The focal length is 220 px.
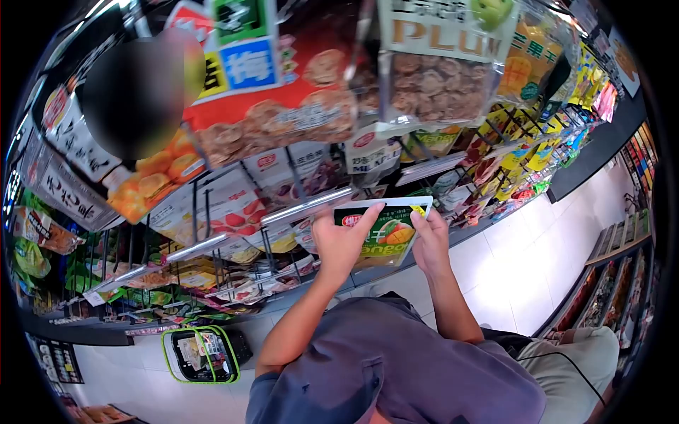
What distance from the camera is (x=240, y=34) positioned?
0.088 m

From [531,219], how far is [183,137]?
242.9cm

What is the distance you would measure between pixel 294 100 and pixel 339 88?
0.131ft

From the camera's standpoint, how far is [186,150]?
162 millimetres

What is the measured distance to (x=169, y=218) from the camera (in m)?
0.377

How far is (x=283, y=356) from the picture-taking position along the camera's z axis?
310mm

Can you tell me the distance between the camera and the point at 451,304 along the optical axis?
13.44 inches

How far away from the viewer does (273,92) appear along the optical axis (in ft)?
0.442

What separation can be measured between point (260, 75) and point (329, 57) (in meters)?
0.049

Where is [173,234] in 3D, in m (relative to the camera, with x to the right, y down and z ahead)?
(-0.396, 0.053, 0.418)

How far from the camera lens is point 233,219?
40.3cm

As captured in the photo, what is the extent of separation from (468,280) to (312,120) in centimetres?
187.3

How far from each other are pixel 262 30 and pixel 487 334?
1315mm

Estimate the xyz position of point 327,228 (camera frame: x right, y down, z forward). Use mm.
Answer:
(-13, 23, 312)

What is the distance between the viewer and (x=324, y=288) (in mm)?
322

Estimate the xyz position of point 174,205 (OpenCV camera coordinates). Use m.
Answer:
(-0.351, -0.015, 0.375)

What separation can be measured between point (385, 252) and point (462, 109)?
0.294 m

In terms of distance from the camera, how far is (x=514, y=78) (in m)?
0.191
